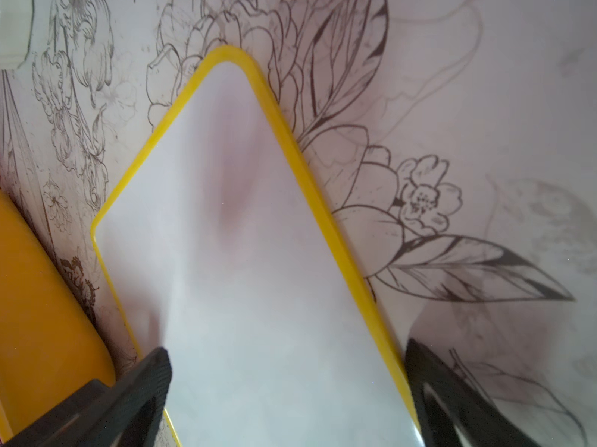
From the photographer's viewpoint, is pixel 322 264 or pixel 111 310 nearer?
pixel 322 264

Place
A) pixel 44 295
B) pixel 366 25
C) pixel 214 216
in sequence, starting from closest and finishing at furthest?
1. pixel 366 25
2. pixel 214 216
3. pixel 44 295

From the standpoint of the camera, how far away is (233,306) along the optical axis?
5.67 inches

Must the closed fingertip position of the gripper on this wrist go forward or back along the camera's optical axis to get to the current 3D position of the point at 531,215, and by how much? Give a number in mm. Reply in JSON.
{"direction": "back", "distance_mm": 22}

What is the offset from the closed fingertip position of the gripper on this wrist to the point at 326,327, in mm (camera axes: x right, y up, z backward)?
(16, 5, -20)

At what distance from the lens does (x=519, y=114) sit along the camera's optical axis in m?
0.070

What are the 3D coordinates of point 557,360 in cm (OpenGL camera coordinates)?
(7.6, -3.7, -7.8)

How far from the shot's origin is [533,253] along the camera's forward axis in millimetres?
75

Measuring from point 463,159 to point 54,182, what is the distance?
0.339 meters

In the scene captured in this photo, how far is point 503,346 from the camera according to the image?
3.31 inches

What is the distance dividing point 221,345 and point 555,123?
17.4 cm

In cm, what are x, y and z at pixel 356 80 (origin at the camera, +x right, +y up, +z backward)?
(2.0, 4.7, -8.8)

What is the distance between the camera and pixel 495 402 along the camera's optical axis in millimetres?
89

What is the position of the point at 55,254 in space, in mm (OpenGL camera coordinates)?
(-285, -34, -282)

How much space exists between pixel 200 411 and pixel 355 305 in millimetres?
161

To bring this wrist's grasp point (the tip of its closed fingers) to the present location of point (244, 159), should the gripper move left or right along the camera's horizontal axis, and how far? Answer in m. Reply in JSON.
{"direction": "left", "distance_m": 0.022}

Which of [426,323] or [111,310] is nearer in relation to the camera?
[426,323]

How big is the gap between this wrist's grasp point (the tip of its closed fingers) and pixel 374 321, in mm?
37

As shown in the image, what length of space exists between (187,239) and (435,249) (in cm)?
13.2

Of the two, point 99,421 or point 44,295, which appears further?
point 44,295

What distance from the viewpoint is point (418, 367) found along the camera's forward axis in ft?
0.300

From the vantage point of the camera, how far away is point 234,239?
0.435ft

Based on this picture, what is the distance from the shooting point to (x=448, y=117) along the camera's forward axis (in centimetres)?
7.8

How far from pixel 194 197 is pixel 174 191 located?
19 mm

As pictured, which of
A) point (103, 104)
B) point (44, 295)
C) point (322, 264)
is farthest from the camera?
point (44, 295)

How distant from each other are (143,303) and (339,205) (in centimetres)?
18.3

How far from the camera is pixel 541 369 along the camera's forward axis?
0.264 feet
